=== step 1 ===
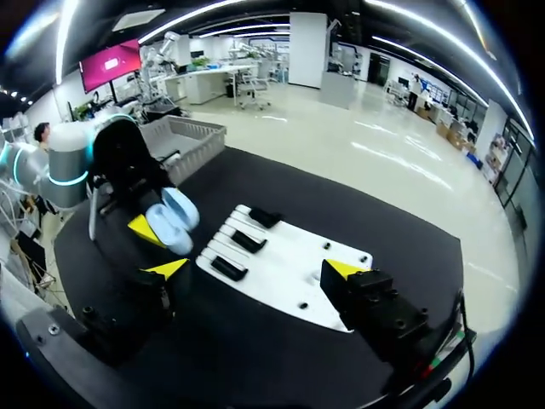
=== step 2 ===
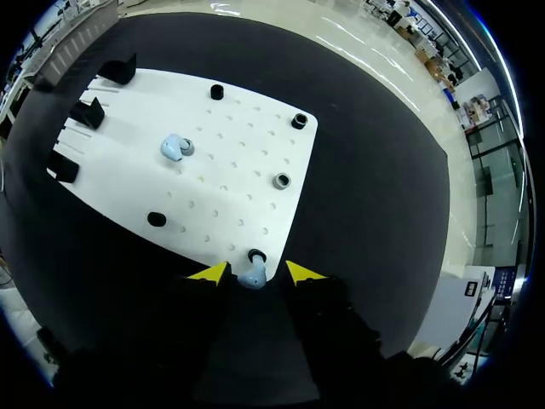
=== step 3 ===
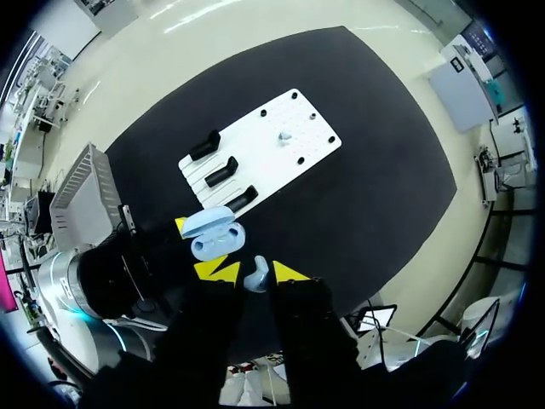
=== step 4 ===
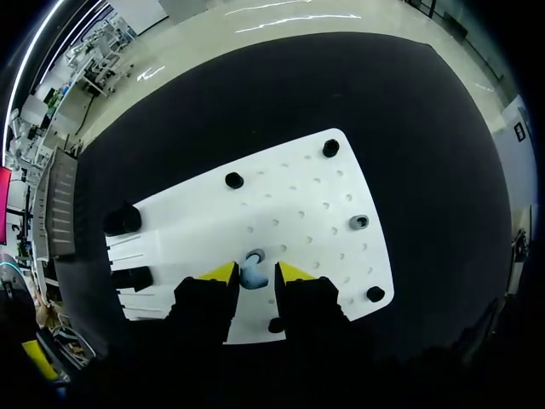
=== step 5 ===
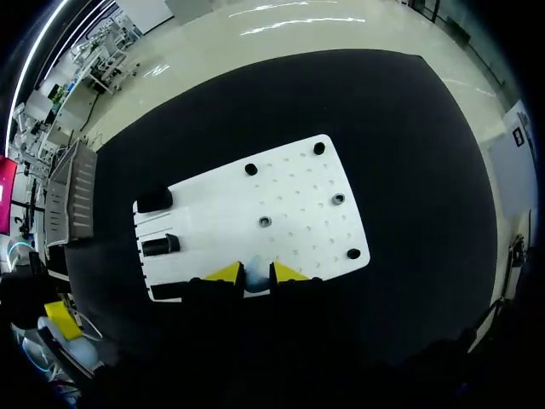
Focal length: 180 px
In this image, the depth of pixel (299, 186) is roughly 7.6 in.
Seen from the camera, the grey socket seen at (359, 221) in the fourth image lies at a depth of 4.7 in.
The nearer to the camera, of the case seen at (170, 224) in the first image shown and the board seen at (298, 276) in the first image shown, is the case.
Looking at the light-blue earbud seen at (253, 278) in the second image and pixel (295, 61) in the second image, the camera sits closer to the light-blue earbud seen at (253, 278) in the second image.
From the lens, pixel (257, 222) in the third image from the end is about 12.9 in away.
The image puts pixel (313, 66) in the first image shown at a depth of 148.1 in.
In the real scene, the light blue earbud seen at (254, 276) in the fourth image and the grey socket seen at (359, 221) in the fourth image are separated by 3.3 in, point to point.
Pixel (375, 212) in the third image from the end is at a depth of 12.8 in.
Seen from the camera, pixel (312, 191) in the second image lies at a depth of 6.1 in.
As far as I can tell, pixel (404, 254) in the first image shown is 11.5 in from the camera.
